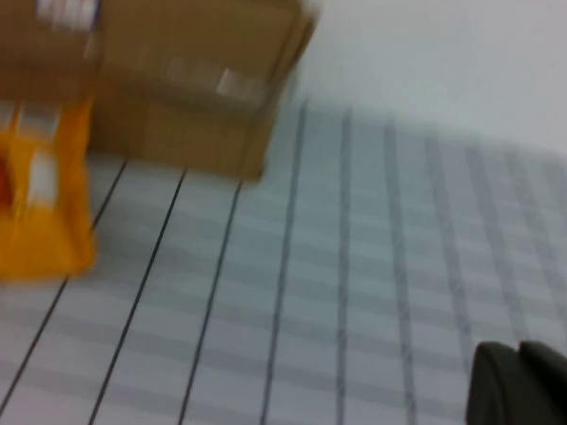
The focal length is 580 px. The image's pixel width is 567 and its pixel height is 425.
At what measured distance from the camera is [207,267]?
417 millimetres

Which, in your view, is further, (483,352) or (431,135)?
(431,135)

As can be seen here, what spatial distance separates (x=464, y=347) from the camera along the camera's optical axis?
0.42 metres

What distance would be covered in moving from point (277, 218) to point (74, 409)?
21.4cm

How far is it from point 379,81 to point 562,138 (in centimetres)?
21.1

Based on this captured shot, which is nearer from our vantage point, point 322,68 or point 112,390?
point 112,390

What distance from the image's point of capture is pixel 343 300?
42.5cm

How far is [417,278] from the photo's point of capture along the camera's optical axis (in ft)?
1.51

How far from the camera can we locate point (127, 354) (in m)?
0.35

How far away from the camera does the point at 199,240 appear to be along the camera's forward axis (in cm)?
43.4

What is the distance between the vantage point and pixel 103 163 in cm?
46.7

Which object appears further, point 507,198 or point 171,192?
point 507,198

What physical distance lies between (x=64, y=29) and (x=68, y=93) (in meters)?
0.05

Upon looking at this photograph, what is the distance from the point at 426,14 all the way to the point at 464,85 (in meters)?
0.09

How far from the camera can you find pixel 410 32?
560 mm

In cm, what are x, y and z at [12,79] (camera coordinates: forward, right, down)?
(40.3, -18.5, -9.1)

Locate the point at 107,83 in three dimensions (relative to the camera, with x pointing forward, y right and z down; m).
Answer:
(0.402, -0.121, -0.089)

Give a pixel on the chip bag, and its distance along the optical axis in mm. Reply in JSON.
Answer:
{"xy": [30, 208], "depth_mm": 312}
